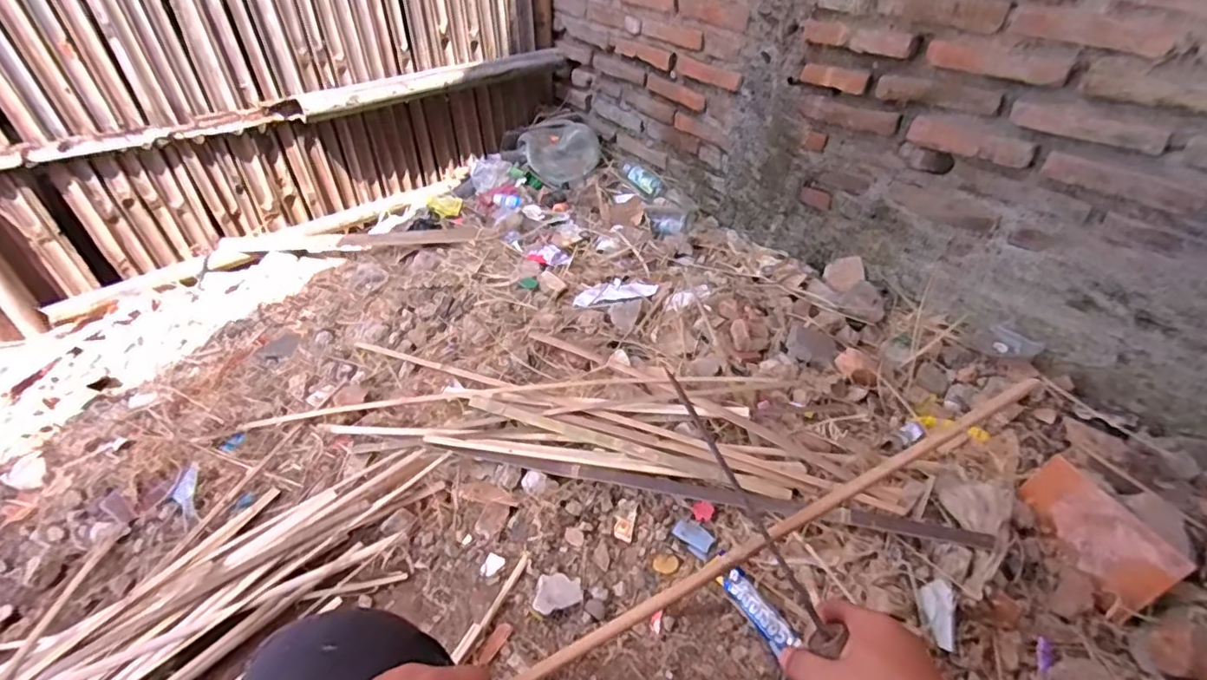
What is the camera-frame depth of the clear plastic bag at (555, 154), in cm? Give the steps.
Edge pixels: (518, 147), (601, 147)
Real size across the line of sight ≈ 24.4 cm
Size in pixels = 601 - 518 = 83 px
Focal length ≈ 590 px
Depth = focal length × real size / size in pixels = 590 × 24.4 / 83 = 173.4 cm
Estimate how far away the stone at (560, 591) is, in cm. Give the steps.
Edge pixels: (532, 600), (583, 599)
Real size across the line of sight ≈ 7.4 cm
Size in pixels = √((583 - 532)² + (600 - 599)²) = 51 px
Depth = focal length × real size / size in pixels = 590 × 7.4 / 51 = 85.6 cm
